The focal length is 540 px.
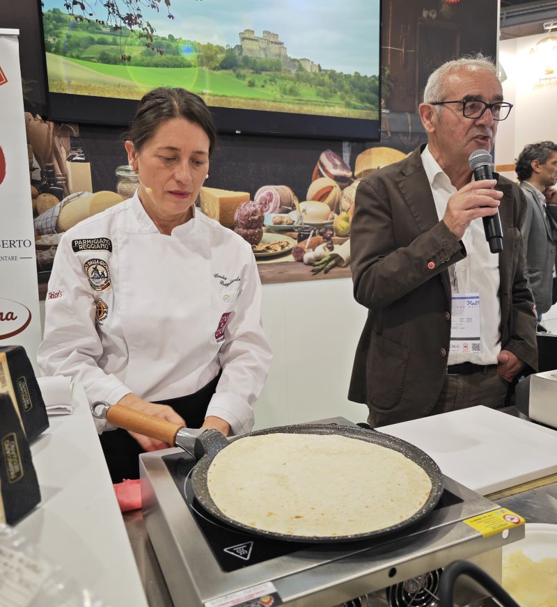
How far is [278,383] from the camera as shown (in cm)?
328

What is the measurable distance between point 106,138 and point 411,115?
6.56 ft

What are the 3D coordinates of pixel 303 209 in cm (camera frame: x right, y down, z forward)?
(16, -58, 329)

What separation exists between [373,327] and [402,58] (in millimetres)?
2321

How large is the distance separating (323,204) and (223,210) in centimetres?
68

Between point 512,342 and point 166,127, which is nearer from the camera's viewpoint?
point 166,127

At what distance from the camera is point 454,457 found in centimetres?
112

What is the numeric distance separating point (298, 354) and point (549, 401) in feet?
6.83

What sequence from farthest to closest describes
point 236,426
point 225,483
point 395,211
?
point 395,211 → point 236,426 → point 225,483

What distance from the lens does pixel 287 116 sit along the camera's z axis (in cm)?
313

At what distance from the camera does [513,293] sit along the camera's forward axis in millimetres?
2016

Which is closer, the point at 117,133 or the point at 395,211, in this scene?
the point at 395,211

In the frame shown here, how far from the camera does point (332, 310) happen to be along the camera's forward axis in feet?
11.3

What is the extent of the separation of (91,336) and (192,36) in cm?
199

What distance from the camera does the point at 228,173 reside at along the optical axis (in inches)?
120

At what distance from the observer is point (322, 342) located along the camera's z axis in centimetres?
342

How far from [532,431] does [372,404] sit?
2.29 feet

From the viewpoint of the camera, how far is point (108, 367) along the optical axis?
1549 mm

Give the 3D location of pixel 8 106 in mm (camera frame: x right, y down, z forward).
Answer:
(-1121, -815, 2236)

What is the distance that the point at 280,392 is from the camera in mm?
3285

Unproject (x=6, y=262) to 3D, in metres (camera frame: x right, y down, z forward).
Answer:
(-1.14, -0.17, 2.27)

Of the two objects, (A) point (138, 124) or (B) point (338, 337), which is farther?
(B) point (338, 337)

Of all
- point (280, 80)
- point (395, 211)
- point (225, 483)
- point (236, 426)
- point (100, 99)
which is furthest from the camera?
point (280, 80)
